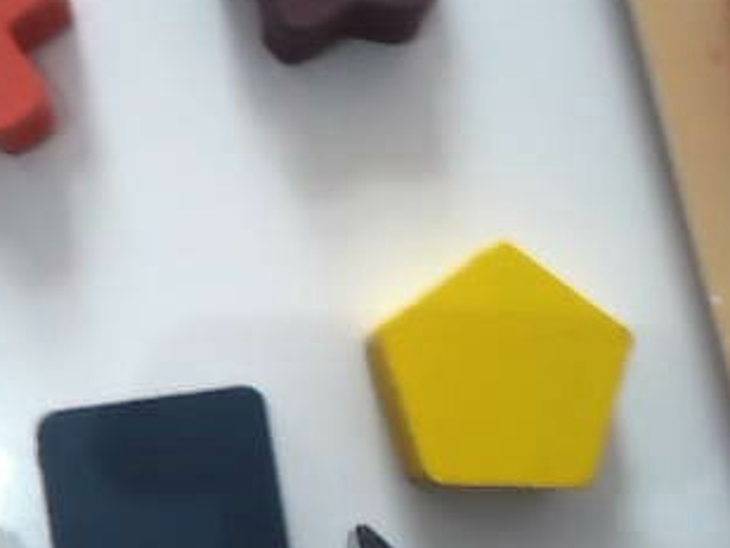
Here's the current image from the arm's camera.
<question>With x increasing toward the image's left edge, which of the cube @ (166,513) or the yellow pentagon block @ (497,369) has the smaller x?</question>
<answer>the yellow pentagon block</answer>
<question>If a divider were set up midway between the cube @ (166,513) and the yellow pentagon block @ (497,369), which compartment would the cube @ (166,513) end up in, from the camera's view: right or left?</question>
<answer>left</answer>
